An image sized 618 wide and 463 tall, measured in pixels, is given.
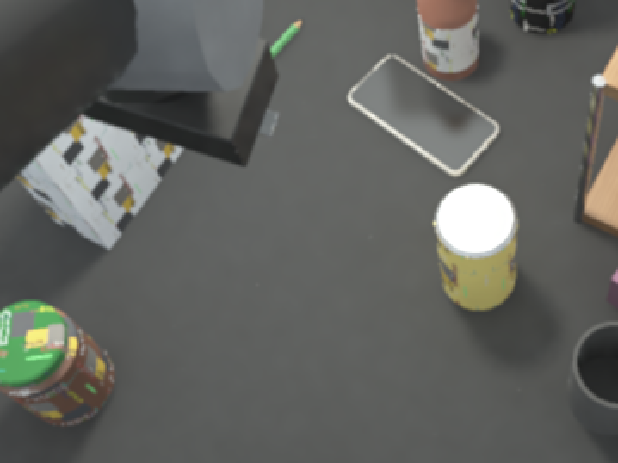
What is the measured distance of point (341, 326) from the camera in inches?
35.43

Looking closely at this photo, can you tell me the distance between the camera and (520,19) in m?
0.990

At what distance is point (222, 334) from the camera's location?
916mm

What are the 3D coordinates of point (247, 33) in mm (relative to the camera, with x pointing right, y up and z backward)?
(-26, 83, -421)

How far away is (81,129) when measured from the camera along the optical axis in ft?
2.804

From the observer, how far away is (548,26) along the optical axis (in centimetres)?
98.1

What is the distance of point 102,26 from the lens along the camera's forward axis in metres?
0.338

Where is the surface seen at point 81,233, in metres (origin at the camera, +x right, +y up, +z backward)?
(-0.211, 0.000, -0.977)

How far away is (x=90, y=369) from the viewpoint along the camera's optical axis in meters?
0.858

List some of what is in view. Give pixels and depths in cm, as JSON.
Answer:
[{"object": "bottle", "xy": [448, 21], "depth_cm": 90.6}]

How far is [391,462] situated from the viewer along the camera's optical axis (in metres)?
0.840
